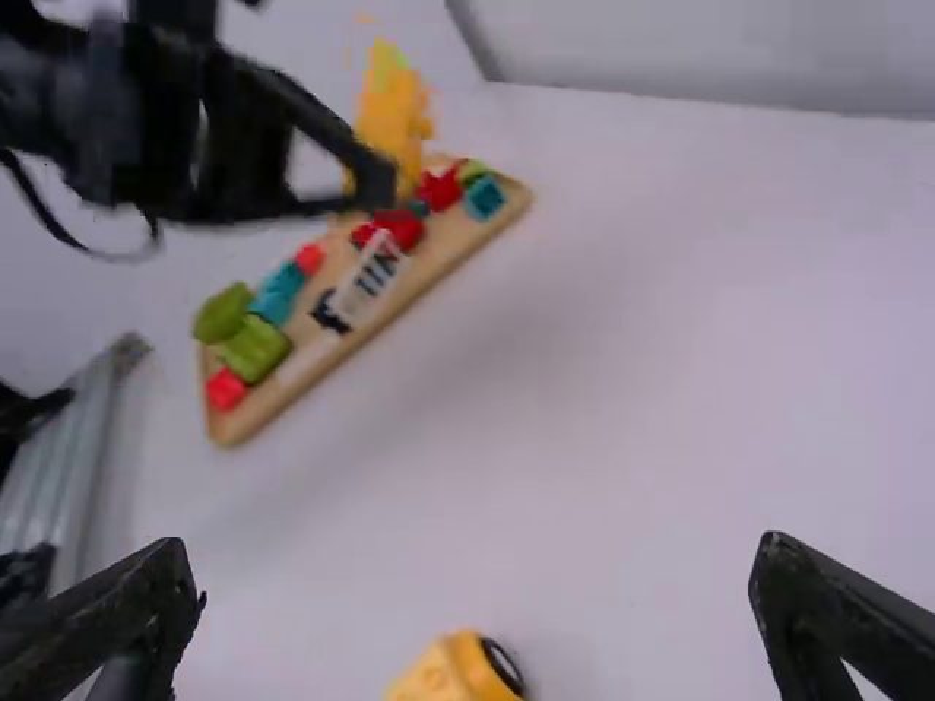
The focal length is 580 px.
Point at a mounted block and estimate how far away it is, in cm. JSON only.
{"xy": [257, 349], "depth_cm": 55.0}
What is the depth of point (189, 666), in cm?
35.6
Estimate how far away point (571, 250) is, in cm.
44.7
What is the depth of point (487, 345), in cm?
42.2
